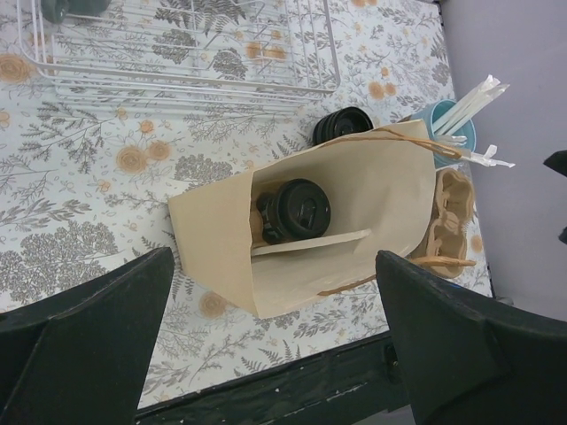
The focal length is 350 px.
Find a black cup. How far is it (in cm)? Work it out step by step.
Position in the image: (351, 119)
Opposite edges: (313, 131), (368, 116)
Span in the image = √((368 − 313)² + (131 − 116)²) = 57 px
Physical span ≈ 9.4 cm
Depth = focal length × physical span / span in the image = 350 × 9.4 / 57 = 57.7 cm
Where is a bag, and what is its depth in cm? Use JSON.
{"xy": [375, 176], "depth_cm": 42.0}
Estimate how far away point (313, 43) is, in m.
0.66
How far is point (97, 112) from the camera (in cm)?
48.0
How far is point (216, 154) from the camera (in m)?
0.55
